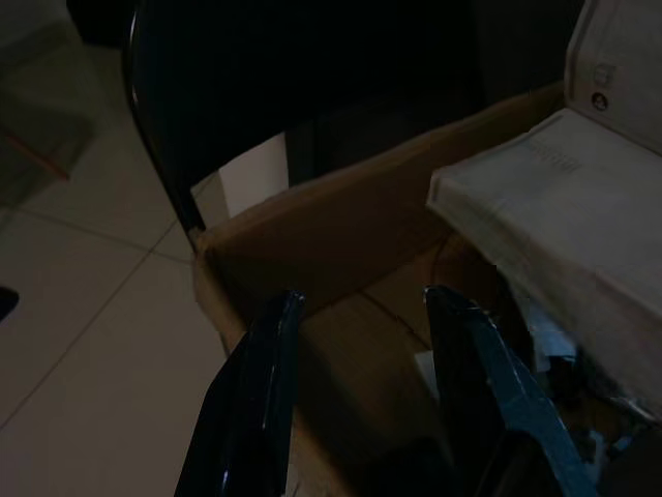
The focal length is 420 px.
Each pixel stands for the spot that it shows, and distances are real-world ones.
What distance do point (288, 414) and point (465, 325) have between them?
0.127 feet

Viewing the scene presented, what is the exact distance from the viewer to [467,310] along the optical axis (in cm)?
8.9

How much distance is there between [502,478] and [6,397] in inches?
39.20

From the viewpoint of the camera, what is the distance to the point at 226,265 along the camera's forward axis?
30.8 cm

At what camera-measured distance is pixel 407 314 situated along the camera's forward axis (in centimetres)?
43.9

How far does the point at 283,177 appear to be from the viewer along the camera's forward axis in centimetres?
70.2

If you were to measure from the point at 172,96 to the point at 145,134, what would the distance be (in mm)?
38

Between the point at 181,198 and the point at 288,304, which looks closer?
the point at 288,304

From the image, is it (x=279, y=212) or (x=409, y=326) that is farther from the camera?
(x=409, y=326)

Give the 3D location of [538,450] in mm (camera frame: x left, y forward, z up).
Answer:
(-30, 63, -30)

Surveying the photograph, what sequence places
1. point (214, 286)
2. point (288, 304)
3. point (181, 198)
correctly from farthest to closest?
point (181, 198) → point (214, 286) → point (288, 304)

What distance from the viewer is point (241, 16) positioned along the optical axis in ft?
1.139

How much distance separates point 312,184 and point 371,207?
62mm

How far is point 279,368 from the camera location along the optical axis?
3.03 inches

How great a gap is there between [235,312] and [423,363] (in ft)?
0.708

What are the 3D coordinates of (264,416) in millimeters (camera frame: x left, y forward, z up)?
(12, 67, -27)

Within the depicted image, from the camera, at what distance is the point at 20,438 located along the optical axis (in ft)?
2.446

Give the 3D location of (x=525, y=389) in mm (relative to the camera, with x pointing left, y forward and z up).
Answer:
(-32, 71, -24)

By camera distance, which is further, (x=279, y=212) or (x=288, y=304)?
(x=279, y=212)

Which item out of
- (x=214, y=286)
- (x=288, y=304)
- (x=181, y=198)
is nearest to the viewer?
(x=288, y=304)

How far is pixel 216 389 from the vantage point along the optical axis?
7.5cm

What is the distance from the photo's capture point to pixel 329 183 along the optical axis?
1.066 ft
